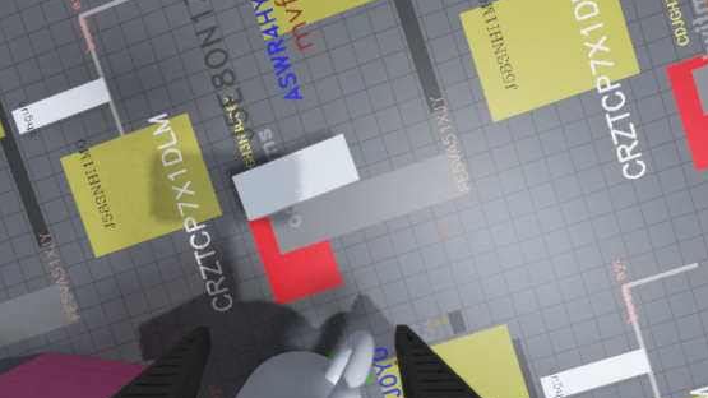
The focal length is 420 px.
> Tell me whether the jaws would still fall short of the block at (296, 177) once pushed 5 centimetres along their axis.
Yes
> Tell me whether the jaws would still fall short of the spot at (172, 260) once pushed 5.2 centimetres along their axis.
Yes
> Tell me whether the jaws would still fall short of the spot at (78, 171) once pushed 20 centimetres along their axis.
No
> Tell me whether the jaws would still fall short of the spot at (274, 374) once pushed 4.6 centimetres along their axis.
No
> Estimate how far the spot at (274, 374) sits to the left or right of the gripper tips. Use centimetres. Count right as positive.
-1.8
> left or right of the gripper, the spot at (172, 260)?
left
